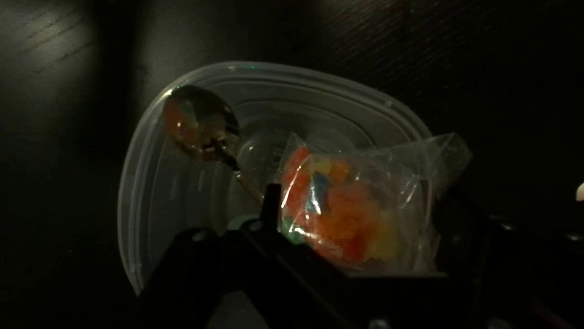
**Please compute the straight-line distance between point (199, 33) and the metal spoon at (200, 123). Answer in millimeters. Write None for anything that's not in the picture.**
about 116mm

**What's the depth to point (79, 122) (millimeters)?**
about 254mm

